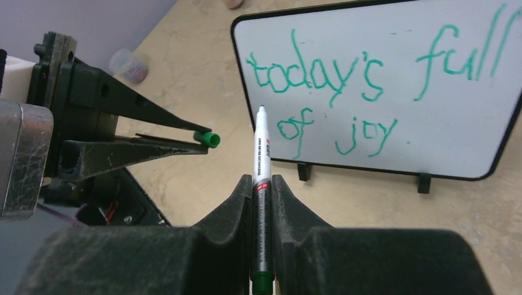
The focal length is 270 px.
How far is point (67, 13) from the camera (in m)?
0.549
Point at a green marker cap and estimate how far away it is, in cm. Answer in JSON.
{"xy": [209, 138], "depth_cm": 22.5}
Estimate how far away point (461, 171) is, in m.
0.317
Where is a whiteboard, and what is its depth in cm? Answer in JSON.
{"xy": [385, 81], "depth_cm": 28.5}
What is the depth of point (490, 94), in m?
0.256
